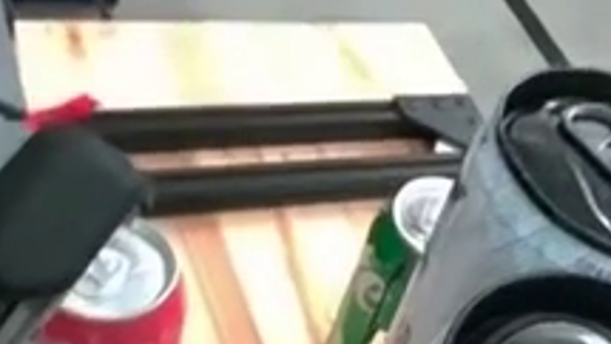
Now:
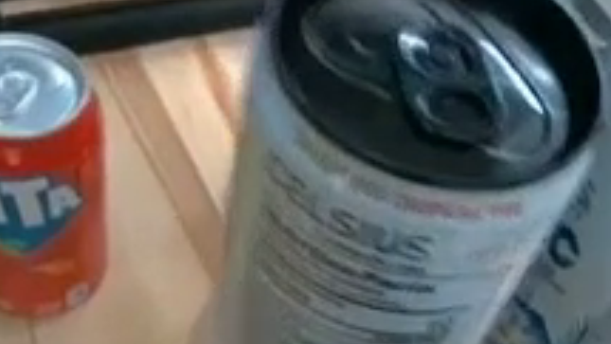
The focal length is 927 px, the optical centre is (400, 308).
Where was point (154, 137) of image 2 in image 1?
[225, 308]
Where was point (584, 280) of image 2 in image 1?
out of view
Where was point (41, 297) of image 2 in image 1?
out of view
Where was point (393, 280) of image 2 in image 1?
out of view
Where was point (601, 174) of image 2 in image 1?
out of view
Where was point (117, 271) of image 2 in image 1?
out of view
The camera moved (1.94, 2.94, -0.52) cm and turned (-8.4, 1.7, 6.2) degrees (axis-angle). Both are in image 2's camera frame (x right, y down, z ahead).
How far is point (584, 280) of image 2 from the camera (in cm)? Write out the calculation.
Same point in image 1: out of view, so can't triangulate
Estimated depth: about 22.3 cm
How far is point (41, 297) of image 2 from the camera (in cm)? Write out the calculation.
Same point in image 1: out of view, so can't triangulate
Estimated depth: about 41.0 cm
